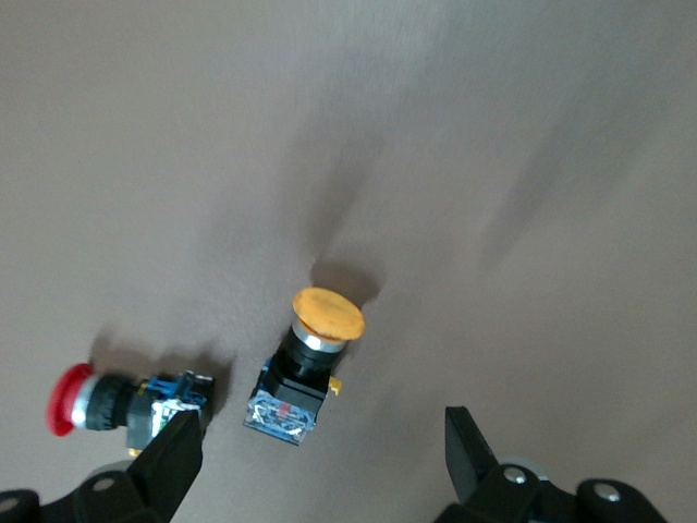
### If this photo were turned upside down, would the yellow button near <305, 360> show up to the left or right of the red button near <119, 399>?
Left

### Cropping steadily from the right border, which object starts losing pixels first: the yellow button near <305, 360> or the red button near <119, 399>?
The yellow button

